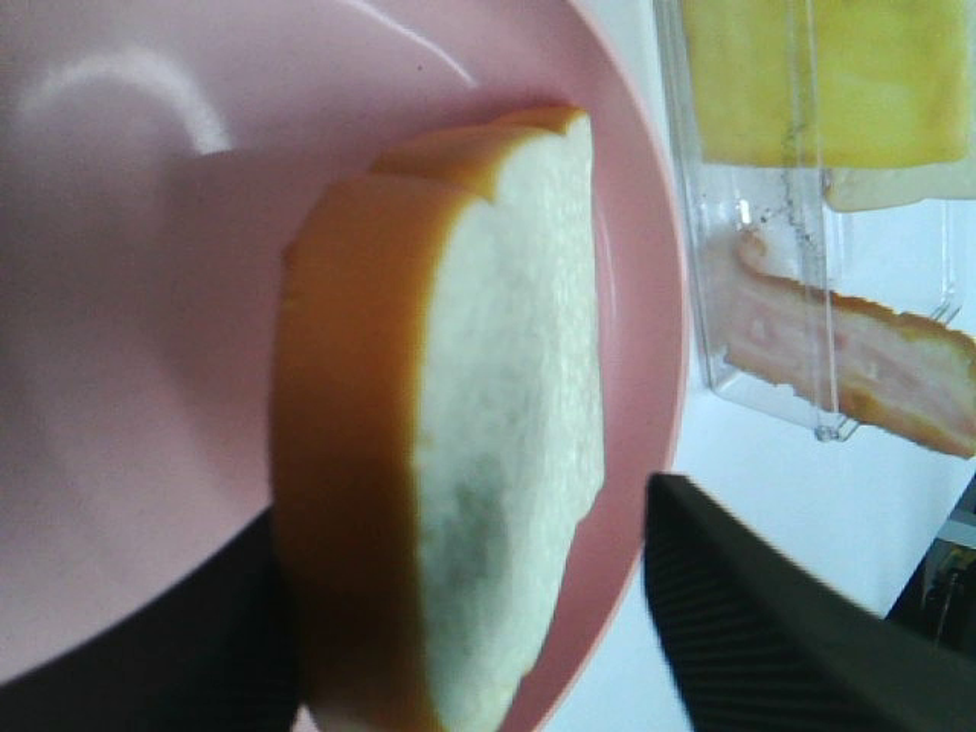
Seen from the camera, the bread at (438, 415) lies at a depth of 83 mm.
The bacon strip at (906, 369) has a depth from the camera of 229 mm.
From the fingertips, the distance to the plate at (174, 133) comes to 93 mm.
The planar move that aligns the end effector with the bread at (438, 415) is 6 mm left and 35 mm up.
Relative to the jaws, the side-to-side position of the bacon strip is 128 mm right.
